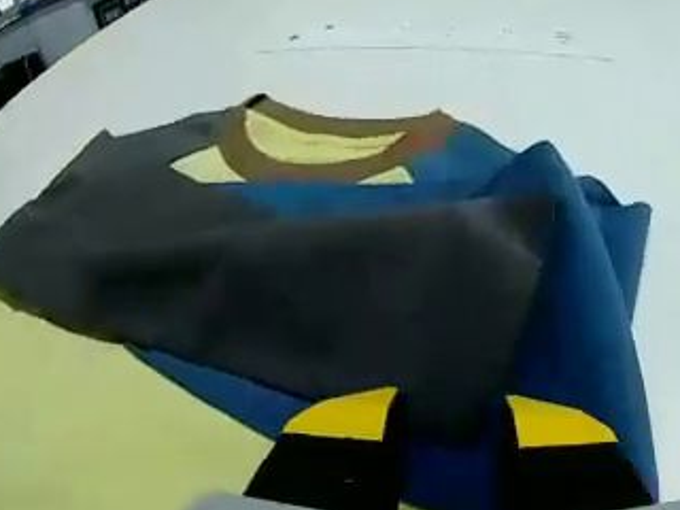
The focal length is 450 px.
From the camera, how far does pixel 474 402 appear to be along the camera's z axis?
0.401ft

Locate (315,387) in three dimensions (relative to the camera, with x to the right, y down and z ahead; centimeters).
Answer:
(-0.9, 4.3, 14.0)

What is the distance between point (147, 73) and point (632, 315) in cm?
44.2

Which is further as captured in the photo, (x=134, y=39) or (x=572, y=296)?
(x=134, y=39)

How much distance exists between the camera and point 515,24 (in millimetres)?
313

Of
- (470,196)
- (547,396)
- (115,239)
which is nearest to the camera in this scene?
(547,396)

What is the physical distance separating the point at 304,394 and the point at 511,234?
0.085 m

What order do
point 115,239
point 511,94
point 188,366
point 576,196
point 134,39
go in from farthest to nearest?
point 134,39 → point 511,94 → point 115,239 → point 188,366 → point 576,196

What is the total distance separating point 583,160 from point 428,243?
0.105m

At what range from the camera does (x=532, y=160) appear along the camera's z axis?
5.88 inches

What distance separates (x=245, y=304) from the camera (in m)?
0.159

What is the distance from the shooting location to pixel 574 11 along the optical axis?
0.318m

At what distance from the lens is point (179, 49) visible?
422mm

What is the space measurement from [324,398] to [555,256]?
0.086 metres

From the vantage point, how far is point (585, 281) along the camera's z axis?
0.118 meters

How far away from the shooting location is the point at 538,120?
21.8cm

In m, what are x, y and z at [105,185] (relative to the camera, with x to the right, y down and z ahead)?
(-0.142, -0.035, 0.240)

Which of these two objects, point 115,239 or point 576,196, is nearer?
point 576,196

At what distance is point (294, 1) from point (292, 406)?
46.9cm

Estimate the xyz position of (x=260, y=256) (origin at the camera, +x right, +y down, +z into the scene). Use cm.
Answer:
(-2.8, 0.1, 15.9)

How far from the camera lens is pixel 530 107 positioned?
0.227 m

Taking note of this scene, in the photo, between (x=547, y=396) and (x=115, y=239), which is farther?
(x=115, y=239)

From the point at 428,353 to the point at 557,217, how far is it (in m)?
0.061
